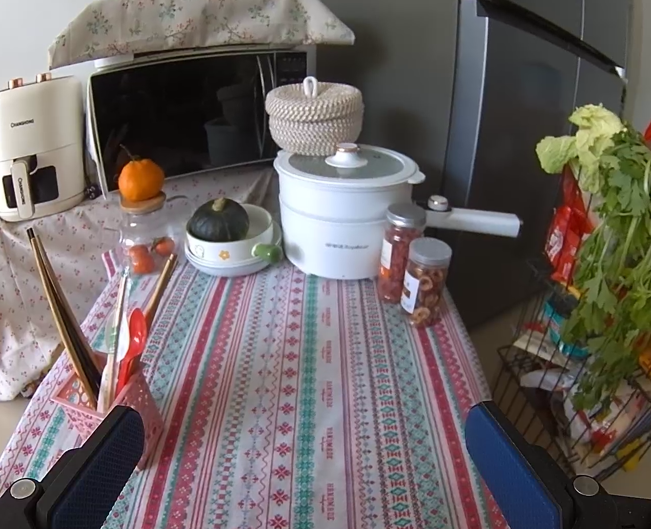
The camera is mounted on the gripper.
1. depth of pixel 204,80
66.1 centimetres
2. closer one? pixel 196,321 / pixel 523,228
pixel 196,321
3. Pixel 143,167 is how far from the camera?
57.9 centimetres
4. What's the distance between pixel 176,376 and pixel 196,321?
10.9 centimetres
